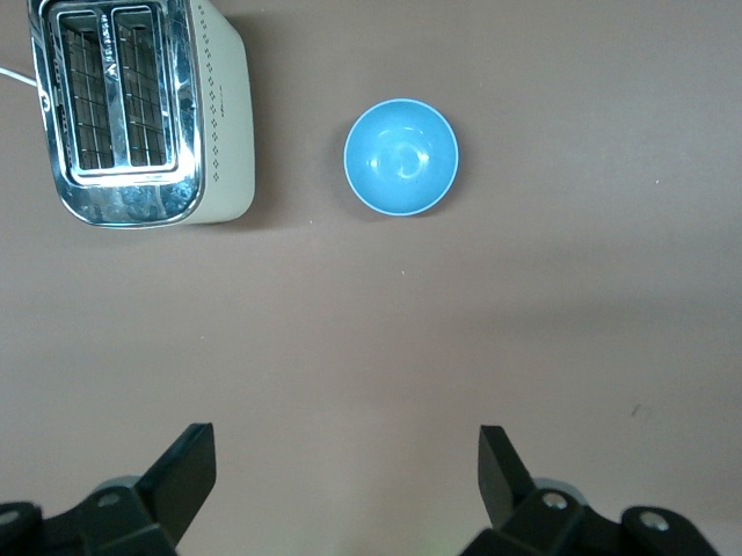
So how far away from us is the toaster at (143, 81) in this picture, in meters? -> 0.441 m, roughly.
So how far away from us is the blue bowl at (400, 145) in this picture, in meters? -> 0.561 m, roughly.
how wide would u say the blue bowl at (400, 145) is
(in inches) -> About 5.4 in, judging by the image.
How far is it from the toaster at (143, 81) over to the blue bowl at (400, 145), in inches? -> 11.4 in or so.
